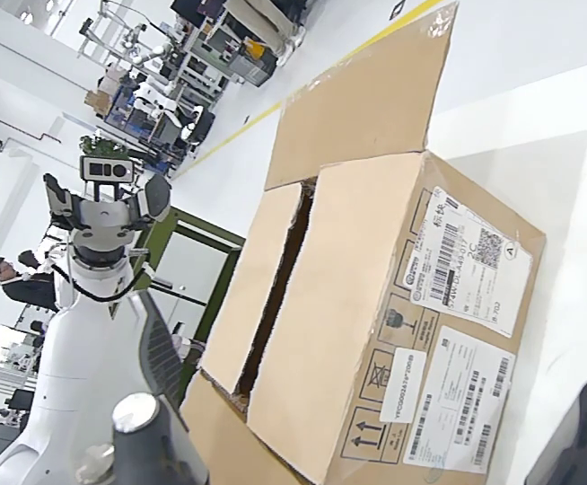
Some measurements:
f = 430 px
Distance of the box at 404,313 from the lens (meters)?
0.281m
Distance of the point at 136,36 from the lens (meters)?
5.923m
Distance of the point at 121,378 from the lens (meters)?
0.102m
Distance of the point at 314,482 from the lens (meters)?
0.257m
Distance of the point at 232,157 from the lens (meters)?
4.455m
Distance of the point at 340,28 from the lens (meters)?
3.443m
